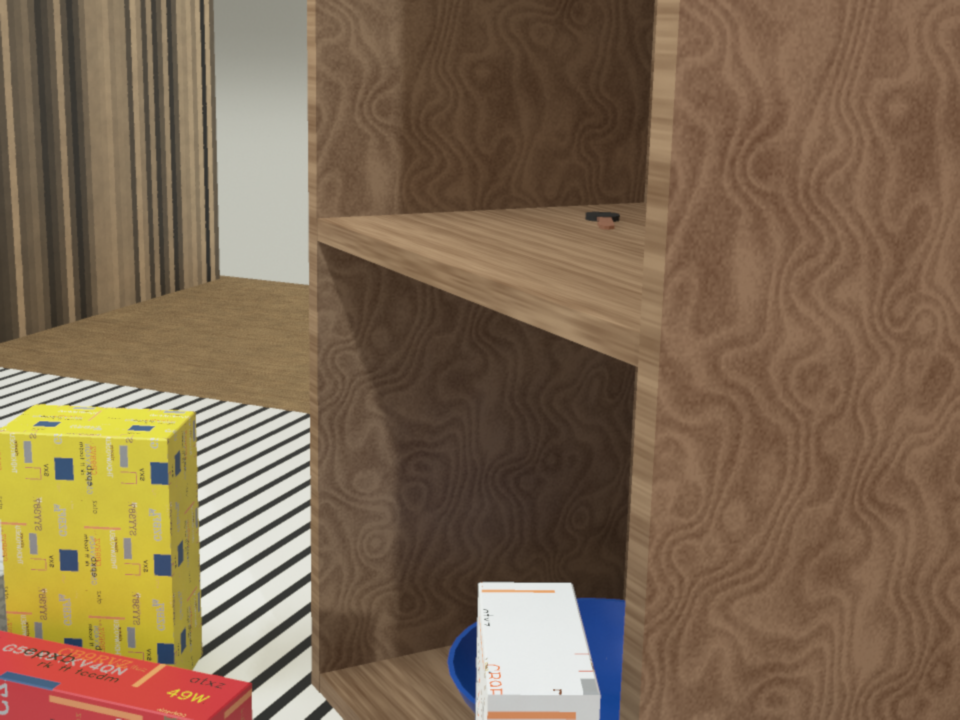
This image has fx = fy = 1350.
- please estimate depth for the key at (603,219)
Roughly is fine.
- about 733 millimeters
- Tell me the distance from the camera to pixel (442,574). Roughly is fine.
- about 820 millimeters
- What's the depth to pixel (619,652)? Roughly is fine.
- about 793 millimeters
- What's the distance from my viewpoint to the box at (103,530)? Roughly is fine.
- about 763 millimeters
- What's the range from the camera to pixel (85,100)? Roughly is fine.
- about 4747 millimeters
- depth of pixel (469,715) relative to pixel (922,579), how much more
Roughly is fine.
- about 197 millimeters
